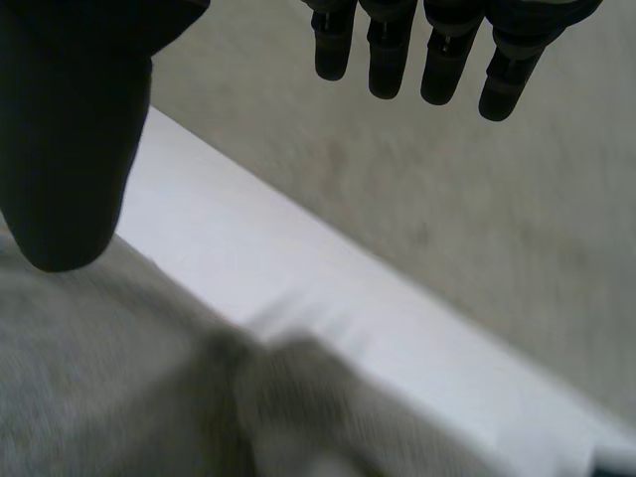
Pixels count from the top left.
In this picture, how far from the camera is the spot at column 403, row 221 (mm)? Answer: 602mm
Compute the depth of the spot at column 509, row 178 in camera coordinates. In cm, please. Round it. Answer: 54cm
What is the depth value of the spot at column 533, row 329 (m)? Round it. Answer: 0.56m
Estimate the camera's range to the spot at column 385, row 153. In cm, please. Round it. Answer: 60cm
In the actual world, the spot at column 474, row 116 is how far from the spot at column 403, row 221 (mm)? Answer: 177mm
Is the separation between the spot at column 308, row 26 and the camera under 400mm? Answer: No
